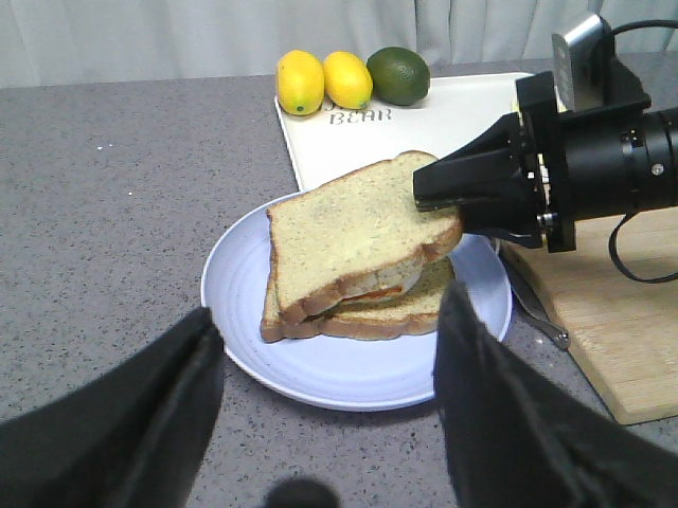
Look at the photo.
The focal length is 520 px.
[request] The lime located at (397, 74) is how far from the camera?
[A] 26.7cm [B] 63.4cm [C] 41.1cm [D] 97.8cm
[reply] [B]
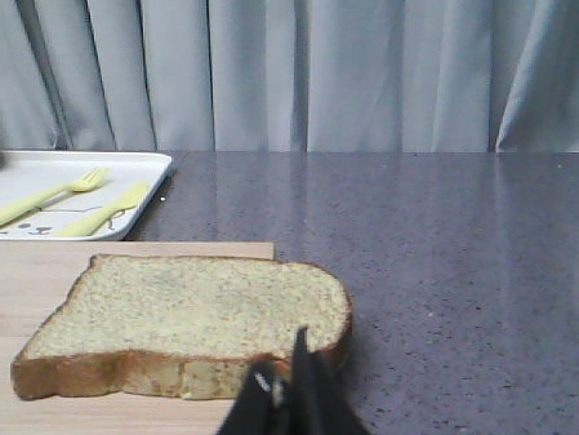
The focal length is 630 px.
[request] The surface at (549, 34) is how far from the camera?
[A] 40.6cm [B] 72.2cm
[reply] [B]
